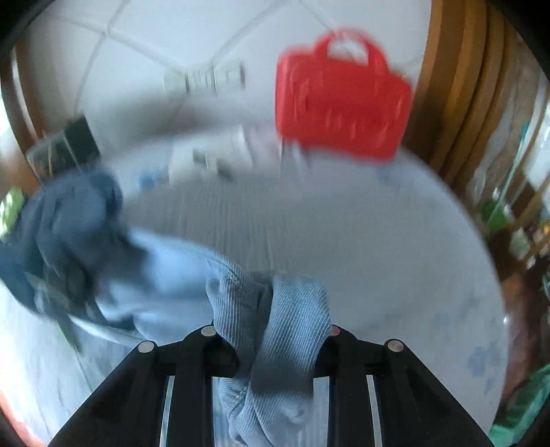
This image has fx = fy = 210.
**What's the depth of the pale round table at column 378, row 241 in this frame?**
Maybe 31 cm.

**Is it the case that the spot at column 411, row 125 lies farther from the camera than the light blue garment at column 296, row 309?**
Yes.

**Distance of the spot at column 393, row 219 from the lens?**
That's 34 cm.

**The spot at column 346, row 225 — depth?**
Close to 33 cm.

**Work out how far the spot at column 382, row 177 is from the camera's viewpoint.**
Depth: 41 cm.

